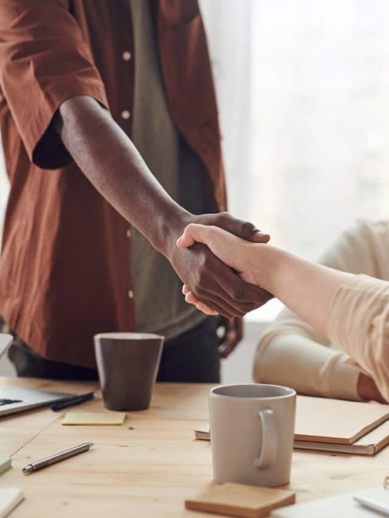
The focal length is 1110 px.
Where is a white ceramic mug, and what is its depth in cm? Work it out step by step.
Position in the image: (251, 433)
Endpoints: (250, 385), (254, 484)
Size in pixels = sqrt((254 - 250)^2 + (484 - 385)^2) = 99 px
Actual size: about 10.0 cm
Depth = focal length * actual size / size in pixels = 1110 * 10.0 / 99 = 112.1 cm
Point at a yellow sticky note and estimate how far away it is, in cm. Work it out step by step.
Position in the image: (94, 418)
Endpoints: (64, 418), (124, 417)
Size in pixels = sqrt((124 - 64)^2 + (418 - 417)^2) = 60 px
Actual size: about 7.6 cm
Depth = focal length * actual size / size in pixels = 1110 * 7.6 / 60 = 140.6 cm
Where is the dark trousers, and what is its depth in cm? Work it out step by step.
Position in the image: (172, 366)
Endpoints: (15, 366), (217, 355)
Size in pixels = sqrt((217 - 15)^2 + (366 - 355)^2) = 202 px
Actual size: about 32.5 cm
Depth = focal length * actual size / size in pixels = 1110 * 32.5 / 202 = 178.6 cm
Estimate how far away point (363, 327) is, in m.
1.059
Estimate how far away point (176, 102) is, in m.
1.810
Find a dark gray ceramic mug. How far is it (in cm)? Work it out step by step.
Position in the image: (127, 368)
Endpoints: (125, 410), (129, 333)
Size in pixels = sqrt((129 - 125)^2 + (410 - 333)^2) = 77 px
Actual size: about 10.1 cm
Depth = focal length * actual size / size in pixels = 1110 * 10.1 / 77 = 145.6 cm
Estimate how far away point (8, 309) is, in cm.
171.5
